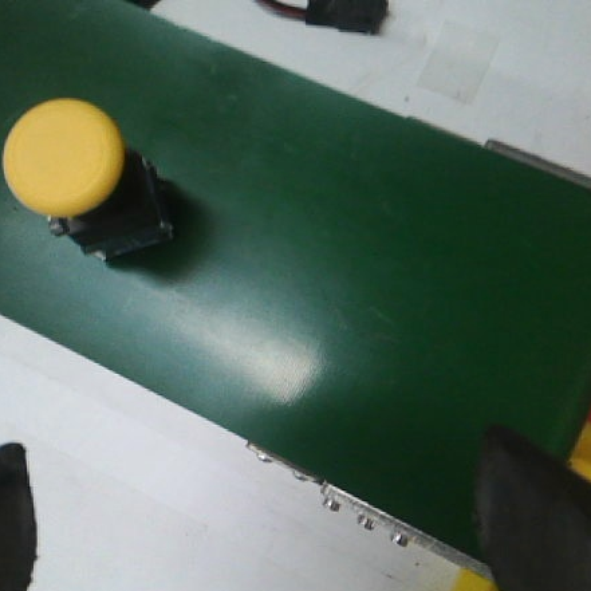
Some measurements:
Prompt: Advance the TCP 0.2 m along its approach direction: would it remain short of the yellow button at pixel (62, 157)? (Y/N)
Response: N

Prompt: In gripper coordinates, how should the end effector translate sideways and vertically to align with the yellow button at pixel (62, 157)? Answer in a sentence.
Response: Aligning the claw with the yellow button at pixel (62, 157) in the tool frame takes 6.1 cm to the left and 4.2 cm up.

